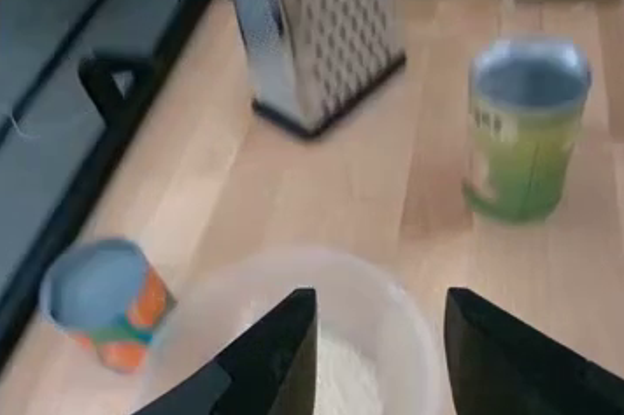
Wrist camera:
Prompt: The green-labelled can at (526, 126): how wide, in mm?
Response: 57 mm

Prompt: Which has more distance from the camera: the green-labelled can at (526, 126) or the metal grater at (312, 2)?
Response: the metal grater

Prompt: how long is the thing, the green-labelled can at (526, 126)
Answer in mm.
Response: 114 mm

